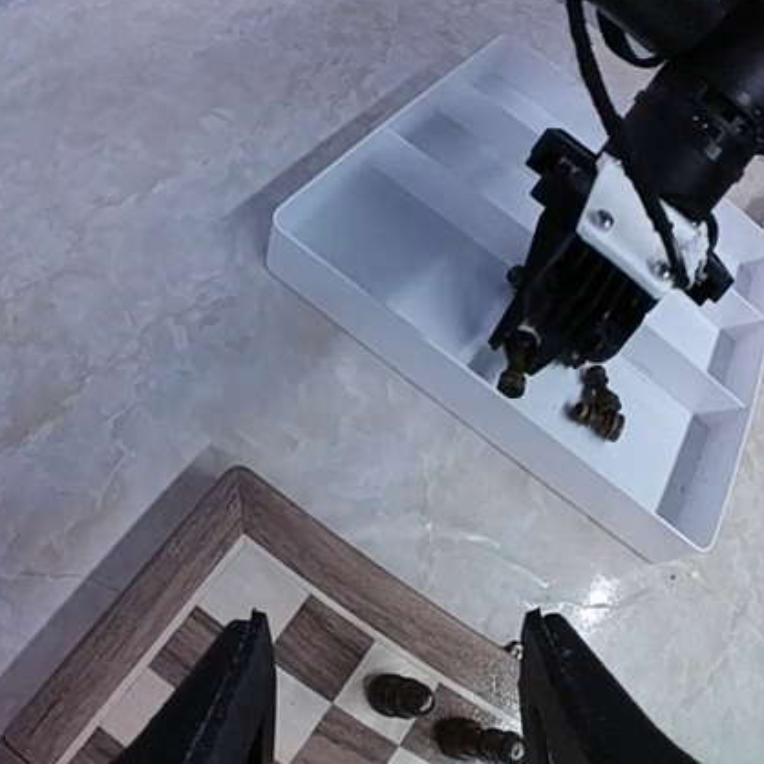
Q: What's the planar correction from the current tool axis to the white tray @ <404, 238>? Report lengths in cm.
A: Right by 1.0 cm, then down by 2.5 cm.
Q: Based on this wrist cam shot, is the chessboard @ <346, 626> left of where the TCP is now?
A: Yes.
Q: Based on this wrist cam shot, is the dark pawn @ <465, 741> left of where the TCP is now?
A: No.
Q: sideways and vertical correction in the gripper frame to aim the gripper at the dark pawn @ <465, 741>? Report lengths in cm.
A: Right by 2.7 cm, then down by 13.3 cm.
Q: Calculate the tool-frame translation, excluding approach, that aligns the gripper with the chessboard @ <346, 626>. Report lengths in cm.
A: Left by 1.6 cm, then down by 11.2 cm.
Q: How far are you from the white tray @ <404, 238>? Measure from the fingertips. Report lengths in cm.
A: 27.9 cm.
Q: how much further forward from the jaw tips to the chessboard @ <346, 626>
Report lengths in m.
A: 0.090 m.
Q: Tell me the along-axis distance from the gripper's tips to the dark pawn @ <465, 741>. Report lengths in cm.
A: 5.0 cm.
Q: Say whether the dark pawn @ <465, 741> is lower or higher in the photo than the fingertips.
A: Lower.
